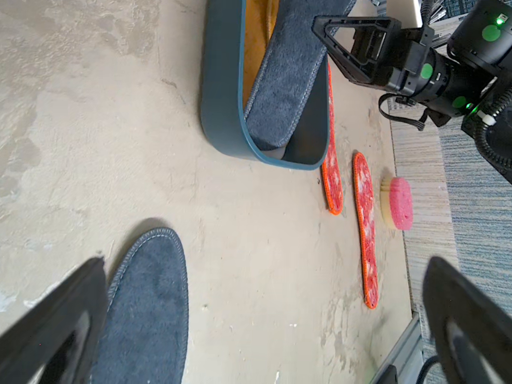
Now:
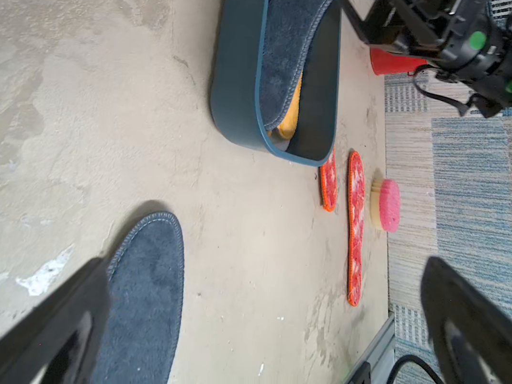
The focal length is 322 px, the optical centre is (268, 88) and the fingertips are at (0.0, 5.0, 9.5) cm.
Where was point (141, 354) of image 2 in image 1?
[150, 367]
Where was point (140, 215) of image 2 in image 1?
[139, 233]
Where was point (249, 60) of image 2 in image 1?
[231, 75]
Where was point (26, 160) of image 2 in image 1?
[26, 190]
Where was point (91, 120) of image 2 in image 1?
[85, 148]
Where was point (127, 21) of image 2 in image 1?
[113, 52]
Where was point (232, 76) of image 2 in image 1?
[218, 93]
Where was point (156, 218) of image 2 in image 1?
[155, 234]
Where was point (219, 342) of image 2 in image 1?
[230, 351]
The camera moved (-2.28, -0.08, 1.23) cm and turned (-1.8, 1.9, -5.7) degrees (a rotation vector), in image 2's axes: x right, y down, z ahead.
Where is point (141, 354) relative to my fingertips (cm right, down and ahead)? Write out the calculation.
Match in image 1: (150, 367)
Lens distortion: small, but non-square pixels can throw off triangulation
Depth by eye ≈ 22.5 cm
Right of the camera ≈ -8.9 cm
Down from the camera ≈ 17.5 cm
From the fingertips = (right, down, depth) - fingertips = (-8.9, 17.5, 22.5) - (0.0, 5.0, 9.5) = (-8.9, 12.5, 13.0) cm
Would closing now pinch that exact spot? no
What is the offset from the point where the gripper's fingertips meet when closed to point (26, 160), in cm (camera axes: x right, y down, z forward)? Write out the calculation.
Match in image 1: (26, 190)
Lens distortion: small
Without the rotation = (26, 190) rotated by (1.8, -1.9, 5.7) degrees = (2, 156)
Parallax in x = 2 - 26 = -24 px
Pixels from centre = 2 - 268 = -266 px
Depth = (focal length · move right - pixels from centre · move ahead) / parallax = (322 · (-2.28) - (-266) · 1.23) / (-24) = (-734.16 - (-327.18)) / (-24) = -406.98 / (-24) = 17.0 cm
Right of the camera ≈ -12.8 cm
Down from the camera ≈ 3.6 cm
From the fingertips = (right, down, depth) - fingertips = (-12.8, 3.6, 17.0) - (0.0, 5.0, 9.5) = (-12.8, -1.4, 7.5) cm
Would closing now pinch that exact spot? no
